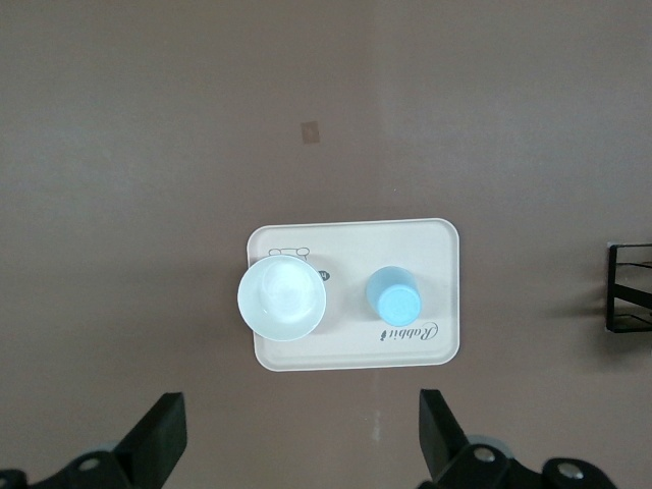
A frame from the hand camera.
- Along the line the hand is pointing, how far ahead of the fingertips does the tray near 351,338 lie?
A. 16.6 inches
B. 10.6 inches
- A
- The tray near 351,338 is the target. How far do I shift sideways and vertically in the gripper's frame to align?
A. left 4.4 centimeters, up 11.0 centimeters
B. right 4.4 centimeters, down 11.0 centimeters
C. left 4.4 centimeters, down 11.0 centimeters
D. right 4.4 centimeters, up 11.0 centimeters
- B
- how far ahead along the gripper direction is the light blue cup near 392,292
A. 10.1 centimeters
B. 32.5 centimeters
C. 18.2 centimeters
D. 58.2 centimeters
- B
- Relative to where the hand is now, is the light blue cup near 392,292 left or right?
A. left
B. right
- B
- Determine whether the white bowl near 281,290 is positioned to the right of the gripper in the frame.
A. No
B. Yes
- A
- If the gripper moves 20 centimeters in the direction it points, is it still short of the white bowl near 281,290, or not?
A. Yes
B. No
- A
